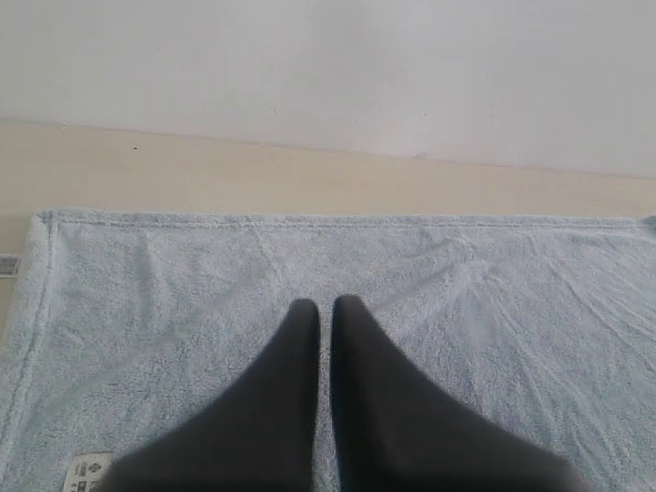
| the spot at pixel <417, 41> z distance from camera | 64 cm. |
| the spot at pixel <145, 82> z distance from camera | 60 cm. |
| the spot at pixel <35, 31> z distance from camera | 54 cm. |
